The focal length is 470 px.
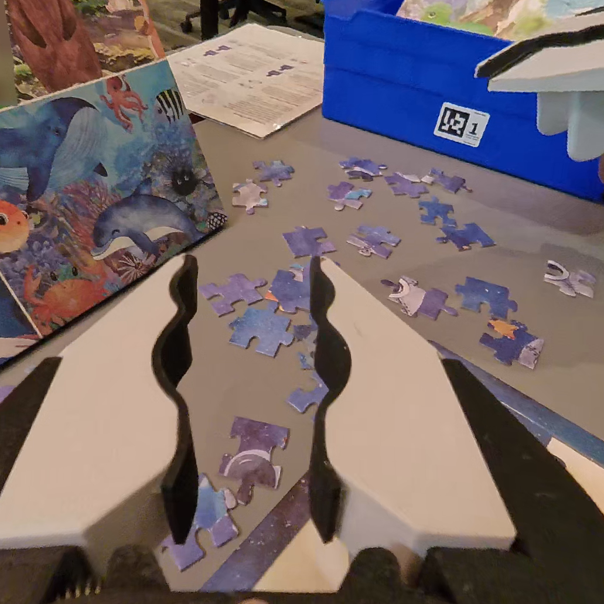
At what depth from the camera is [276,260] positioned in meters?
0.321

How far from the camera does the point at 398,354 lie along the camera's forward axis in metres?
0.098

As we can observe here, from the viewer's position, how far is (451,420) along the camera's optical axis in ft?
0.273

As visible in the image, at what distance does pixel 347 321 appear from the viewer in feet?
0.350

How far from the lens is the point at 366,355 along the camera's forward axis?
0.318ft

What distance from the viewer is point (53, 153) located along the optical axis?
244mm

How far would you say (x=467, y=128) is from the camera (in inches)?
16.95

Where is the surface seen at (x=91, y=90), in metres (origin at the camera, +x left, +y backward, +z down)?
(0.119, -0.257, -0.119)

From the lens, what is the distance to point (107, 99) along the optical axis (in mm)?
265

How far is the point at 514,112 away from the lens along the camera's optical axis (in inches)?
15.88

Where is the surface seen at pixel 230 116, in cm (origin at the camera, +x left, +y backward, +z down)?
(7.3, -46.6, -18.3)

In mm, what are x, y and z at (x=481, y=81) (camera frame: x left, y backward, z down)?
(-143, -399, -179)
